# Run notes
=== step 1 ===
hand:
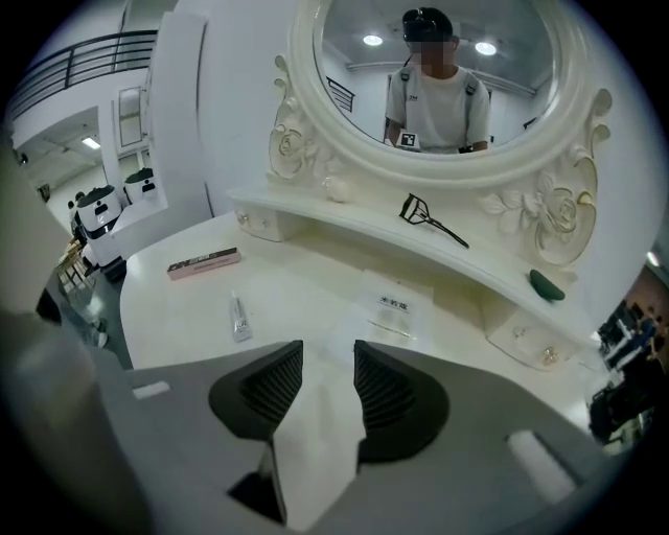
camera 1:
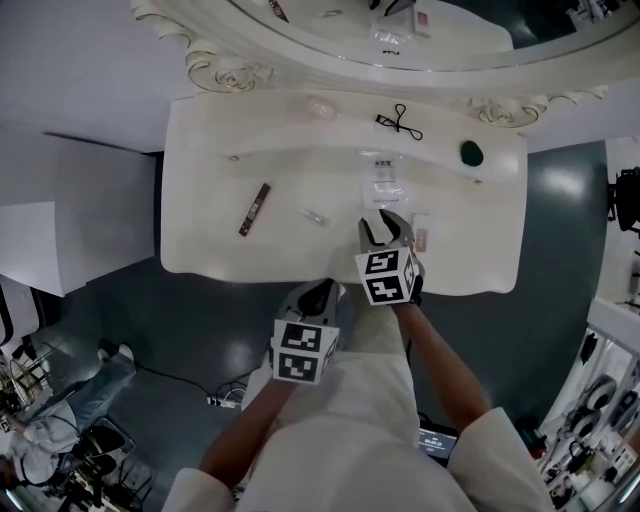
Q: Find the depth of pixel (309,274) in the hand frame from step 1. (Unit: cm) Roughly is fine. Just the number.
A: 24
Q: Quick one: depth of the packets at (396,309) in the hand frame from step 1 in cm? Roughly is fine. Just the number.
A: 19
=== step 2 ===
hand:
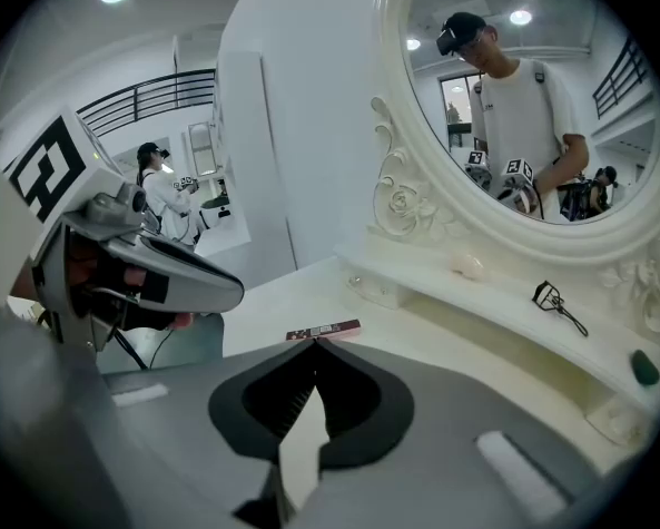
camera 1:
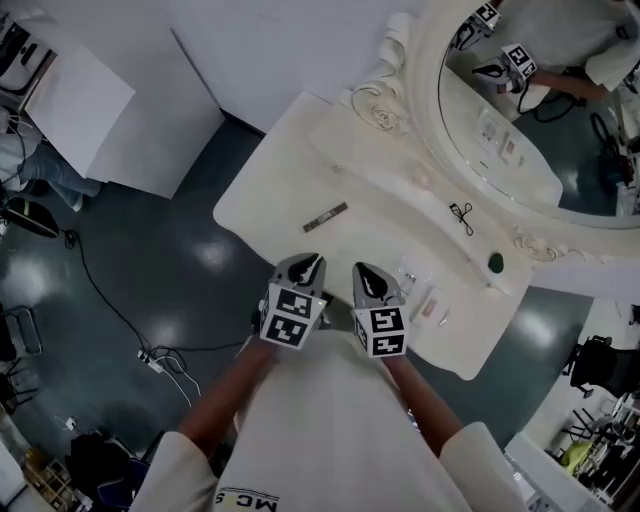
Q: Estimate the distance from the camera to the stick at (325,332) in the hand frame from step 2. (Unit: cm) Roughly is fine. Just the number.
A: 27
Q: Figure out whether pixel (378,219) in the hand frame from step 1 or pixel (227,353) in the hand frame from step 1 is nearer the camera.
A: pixel (227,353) in the hand frame from step 1
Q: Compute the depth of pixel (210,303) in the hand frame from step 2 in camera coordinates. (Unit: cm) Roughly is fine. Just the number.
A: 10
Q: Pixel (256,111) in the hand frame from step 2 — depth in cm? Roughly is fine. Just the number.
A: 66
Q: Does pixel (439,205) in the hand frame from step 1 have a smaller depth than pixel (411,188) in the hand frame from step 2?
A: yes
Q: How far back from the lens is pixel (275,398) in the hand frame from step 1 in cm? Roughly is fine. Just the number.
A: 7
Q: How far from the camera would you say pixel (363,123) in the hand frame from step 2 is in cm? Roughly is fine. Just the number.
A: 35
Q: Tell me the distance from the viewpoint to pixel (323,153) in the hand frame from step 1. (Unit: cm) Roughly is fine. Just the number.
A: 28
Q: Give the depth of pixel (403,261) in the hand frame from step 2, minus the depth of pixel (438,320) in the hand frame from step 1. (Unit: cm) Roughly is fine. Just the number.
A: 12
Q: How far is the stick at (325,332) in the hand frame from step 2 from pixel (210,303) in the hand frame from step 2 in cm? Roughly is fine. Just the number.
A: 20
